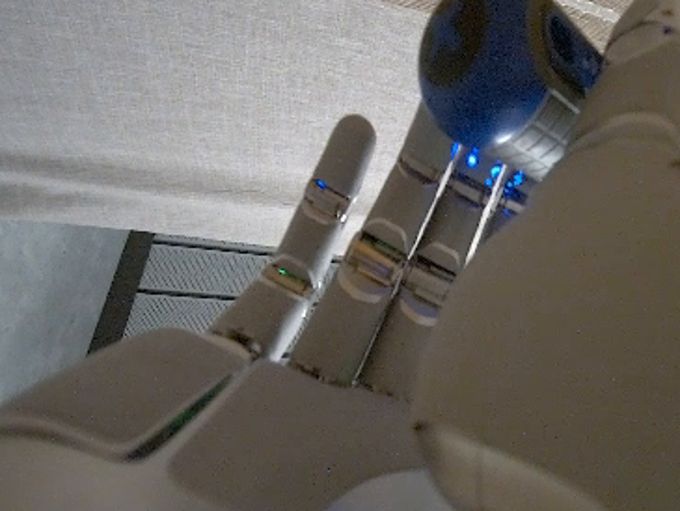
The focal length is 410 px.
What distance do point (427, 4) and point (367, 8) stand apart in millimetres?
68

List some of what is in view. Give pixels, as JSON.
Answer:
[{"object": "screwdriver handle", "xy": [490, 55]}]

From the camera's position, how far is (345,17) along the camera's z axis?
1.632 ft

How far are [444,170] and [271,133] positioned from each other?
52.9 cm

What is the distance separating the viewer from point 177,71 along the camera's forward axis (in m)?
0.563

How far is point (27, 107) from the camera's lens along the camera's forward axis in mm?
615

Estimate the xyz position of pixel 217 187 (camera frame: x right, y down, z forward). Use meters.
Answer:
(-0.183, -0.095, 0.697)

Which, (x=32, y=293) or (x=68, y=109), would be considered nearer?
(x=68, y=109)

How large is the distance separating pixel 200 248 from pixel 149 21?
119.9 cm

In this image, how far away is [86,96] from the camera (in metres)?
0.598

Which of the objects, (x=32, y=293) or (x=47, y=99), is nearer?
(x=47, y=99)

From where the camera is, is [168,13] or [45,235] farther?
[45,235]

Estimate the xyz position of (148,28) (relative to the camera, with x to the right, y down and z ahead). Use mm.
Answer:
(-206, -231, 528)

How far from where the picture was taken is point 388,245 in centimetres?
11.8

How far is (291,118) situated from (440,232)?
0.513 metres

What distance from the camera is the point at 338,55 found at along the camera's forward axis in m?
0.529

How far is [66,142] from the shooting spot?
25.73 inches

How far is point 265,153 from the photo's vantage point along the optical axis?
0.645m
